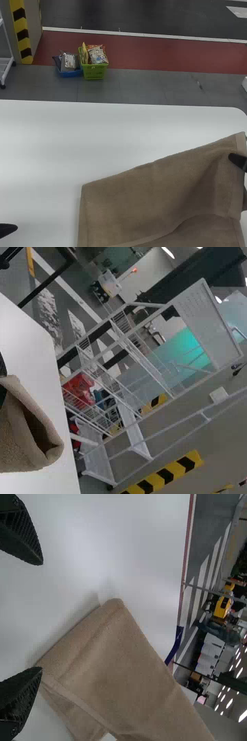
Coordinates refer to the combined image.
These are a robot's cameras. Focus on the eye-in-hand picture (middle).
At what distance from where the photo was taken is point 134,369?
9.999ft

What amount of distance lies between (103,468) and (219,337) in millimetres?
1390

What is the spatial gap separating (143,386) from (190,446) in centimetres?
70.2

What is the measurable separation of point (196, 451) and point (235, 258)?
1.42 m

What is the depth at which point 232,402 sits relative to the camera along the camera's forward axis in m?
2.18

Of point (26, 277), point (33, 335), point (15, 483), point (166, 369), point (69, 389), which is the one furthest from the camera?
point (26, 277)

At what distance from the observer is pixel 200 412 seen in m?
2.07

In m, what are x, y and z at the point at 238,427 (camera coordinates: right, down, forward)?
(0.814, 0.407, 2.167)

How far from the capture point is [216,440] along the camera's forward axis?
2.21 metres

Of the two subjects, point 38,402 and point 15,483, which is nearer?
point 15,483

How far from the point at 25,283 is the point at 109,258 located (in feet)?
11.91

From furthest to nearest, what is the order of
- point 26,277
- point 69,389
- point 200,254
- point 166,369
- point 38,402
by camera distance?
1. point 26,277
2. point 166,369
3. point 200,254
4. point 69,389
5. point 38,402

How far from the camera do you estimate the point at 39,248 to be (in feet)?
19.19

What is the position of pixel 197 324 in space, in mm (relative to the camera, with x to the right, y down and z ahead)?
(410, -258, 1716)

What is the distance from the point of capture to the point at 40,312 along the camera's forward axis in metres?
3.72

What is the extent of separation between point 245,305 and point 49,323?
7.340 feet

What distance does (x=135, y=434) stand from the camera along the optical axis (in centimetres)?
237.1

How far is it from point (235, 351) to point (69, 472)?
1549mm

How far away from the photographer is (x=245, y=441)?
2.23 m

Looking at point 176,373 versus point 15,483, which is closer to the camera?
point 15,483

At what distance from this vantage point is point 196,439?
2.30m

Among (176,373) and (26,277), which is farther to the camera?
(26,277)

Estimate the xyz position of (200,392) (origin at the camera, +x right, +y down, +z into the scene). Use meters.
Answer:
(0.628, 0.180, 2.486)
